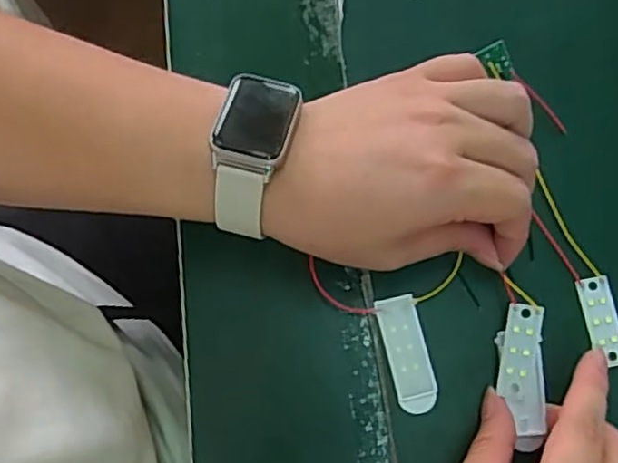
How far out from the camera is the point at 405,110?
11.08 inches

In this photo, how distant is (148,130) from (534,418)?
0.223 metres

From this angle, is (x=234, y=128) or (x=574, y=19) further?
(x=574, y=19)

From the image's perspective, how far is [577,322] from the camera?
1.091ft

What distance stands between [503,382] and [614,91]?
174mm

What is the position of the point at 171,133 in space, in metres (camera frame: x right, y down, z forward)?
(-0.057, -0.041, 0.290)

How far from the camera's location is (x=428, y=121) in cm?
27.4

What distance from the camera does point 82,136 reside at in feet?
0.954

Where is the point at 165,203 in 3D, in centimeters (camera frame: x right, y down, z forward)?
(-6.4, -1.2, 30.6)

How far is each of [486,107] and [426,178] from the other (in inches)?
1.96

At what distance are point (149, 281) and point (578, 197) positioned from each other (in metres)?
0.289

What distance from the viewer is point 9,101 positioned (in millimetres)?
285

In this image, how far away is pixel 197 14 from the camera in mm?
392

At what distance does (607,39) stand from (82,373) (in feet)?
1.075

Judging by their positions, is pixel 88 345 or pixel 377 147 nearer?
pixel 377 147

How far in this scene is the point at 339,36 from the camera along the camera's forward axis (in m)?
0.383

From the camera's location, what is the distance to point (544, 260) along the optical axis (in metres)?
0.338

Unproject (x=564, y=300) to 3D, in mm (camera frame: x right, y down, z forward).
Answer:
(131, 35, 335)

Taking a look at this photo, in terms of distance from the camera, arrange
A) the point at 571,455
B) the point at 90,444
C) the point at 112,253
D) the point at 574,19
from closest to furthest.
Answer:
the point at 571,455
the point at 90,444
the point at 574,19
the point at 112,253

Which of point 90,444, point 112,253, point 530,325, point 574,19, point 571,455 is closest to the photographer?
point 571,455

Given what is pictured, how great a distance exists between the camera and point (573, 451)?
0.829ft

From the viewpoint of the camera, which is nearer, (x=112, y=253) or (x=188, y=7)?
(x=188, y=7)

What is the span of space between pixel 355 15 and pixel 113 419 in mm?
251
